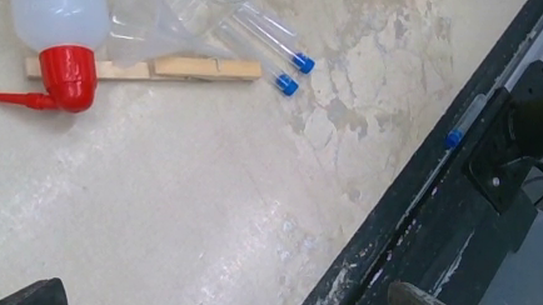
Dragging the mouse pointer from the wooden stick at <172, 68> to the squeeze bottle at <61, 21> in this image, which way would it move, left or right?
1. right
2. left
2.
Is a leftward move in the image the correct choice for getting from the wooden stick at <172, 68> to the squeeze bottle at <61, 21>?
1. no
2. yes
2.
